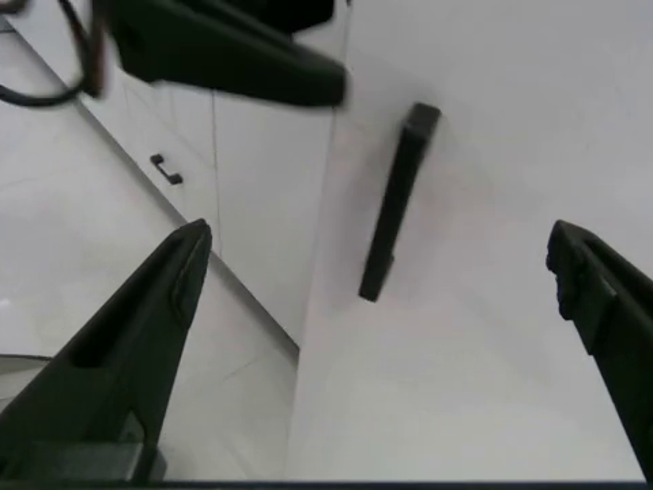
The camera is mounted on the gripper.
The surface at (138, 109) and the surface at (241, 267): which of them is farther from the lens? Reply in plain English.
Probably the surface at (138, 109).

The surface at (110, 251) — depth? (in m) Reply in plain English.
Somewhere near 0.991 m.

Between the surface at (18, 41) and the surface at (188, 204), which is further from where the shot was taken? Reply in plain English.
Probably the surface at (18, 41).

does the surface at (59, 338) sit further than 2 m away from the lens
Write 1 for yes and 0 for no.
0

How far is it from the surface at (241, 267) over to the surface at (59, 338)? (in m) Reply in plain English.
The distance is about 0.371 m.

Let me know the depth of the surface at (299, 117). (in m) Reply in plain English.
It's roughly 0.491 m from the lens.

